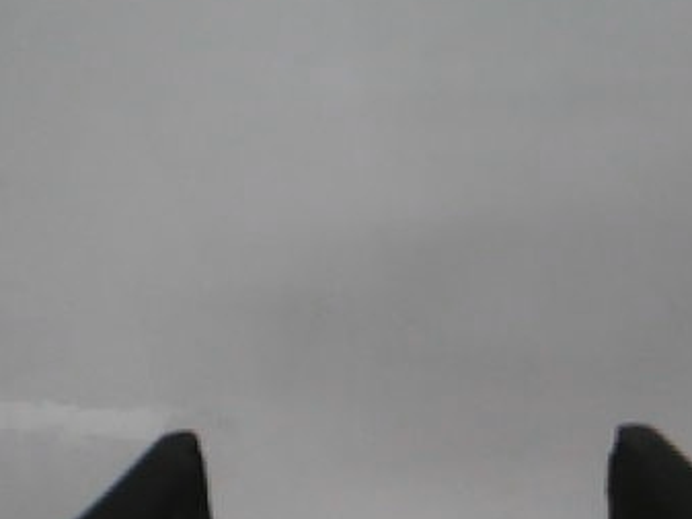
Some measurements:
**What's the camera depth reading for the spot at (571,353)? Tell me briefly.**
22.0cm.

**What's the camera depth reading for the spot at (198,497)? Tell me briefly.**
10.3cm.

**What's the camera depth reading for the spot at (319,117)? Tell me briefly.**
23.7cm.

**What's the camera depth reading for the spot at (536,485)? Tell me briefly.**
22.3cm.

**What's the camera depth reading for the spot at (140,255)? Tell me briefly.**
25.4cm.

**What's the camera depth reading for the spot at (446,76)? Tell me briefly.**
22.7cm.

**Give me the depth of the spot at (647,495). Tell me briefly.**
Maybe 9.8cm.

